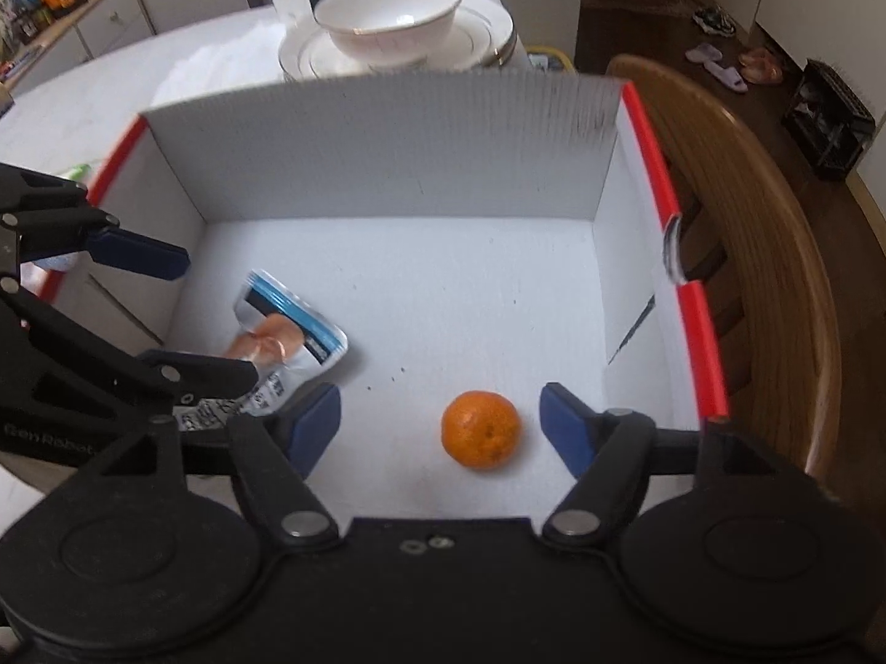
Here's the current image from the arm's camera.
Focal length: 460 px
Tell me the width of the small orange in the real world. (in inches) Reply in plain English.
Width-wise, the small orange comes in at 1.5 inches.
Report the depth value at the white cardboard box. (in inches) Reply in plain English.
The depth of the white cardboard box is 9.9 inches.
Estimate, in the real 3D scene, the distance from the small orange at (x=480, y=429) to the wooden chair at (x=758, y=245). (in inches) Reply in plain English.
Going straight from the small orange to the wooden chair covers 9.6 inches.
For this image, determine the depth of the wooden chair. (in inches) Reply in plain English.
The photo places the wooden chair at a depth of 10.8 inches.
depth of the small orange
(in inches) Reply in plain English.
The small orange lies at roughly 7.6 inches from the camera.
